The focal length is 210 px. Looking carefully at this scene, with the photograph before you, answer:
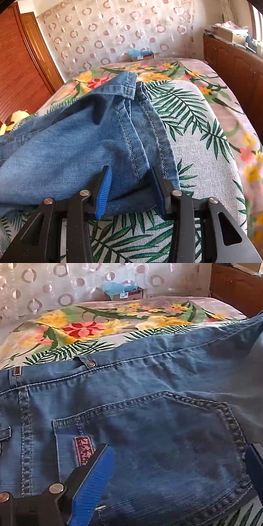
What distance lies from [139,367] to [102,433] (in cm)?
10.0

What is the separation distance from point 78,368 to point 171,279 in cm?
194.9

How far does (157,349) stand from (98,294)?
70.30 inches

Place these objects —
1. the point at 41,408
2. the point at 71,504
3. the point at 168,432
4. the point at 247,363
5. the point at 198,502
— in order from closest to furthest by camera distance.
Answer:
1. the point at 71,504
2. the point at 198,502
3. the point at 168,432
4. the point at 41,408
5. the point at 247,363

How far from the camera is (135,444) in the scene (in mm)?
173

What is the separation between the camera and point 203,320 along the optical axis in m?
1.032

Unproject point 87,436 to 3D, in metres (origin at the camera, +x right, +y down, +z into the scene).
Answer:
(-0.041, 0.038, 0.184)

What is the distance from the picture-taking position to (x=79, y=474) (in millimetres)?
88

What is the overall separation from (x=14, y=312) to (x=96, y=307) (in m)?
1.046

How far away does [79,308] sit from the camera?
1210 millimetres

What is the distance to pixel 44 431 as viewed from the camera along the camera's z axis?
0.188 metres

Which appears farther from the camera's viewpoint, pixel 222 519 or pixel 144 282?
pixel 144 282

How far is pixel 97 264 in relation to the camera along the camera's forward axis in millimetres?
1605

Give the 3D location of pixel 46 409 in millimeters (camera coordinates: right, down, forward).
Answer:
(-89, 16, 202)

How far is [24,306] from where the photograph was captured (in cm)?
164.9

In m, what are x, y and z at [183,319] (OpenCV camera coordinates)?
(0.272, -0.419, 1.058)

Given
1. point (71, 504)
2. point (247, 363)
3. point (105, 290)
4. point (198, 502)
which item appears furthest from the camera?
point (105, 290)

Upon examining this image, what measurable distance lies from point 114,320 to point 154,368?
941mm

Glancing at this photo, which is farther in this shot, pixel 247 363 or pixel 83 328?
pixel 83 328

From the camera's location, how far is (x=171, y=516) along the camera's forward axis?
11.6cm

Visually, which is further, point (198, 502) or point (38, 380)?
point (38, 380)

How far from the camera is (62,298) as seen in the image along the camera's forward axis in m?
1.717

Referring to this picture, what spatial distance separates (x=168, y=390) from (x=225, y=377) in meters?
0.078
